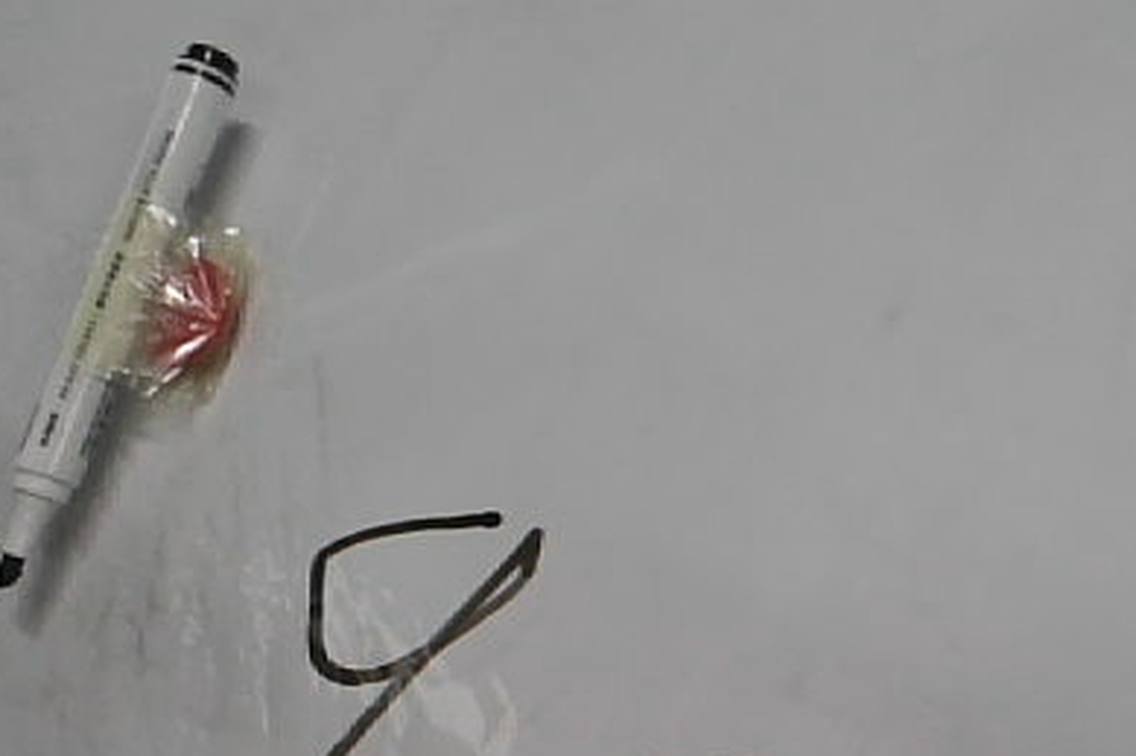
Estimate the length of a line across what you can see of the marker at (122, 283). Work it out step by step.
Physical size ≈ 14.2 cm
Endpoints: (4, 584), (215, 49)
Apparent size = √((215 − 4)² + (584 − 49)²) = 575 px
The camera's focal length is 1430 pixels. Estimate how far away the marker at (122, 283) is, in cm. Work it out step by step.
Distance = focal length × physical size ÷ apparent size = 1430 × 14.2 ÷ 575 = 35.3 cm
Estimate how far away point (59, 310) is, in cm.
38.7
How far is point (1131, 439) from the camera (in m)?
0.27
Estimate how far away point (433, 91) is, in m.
0.36
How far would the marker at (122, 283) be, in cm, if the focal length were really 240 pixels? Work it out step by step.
Distance = focal length × physical size ÷ apparent size = 240 × 14.2 ÷ 575 = 5.9 cm
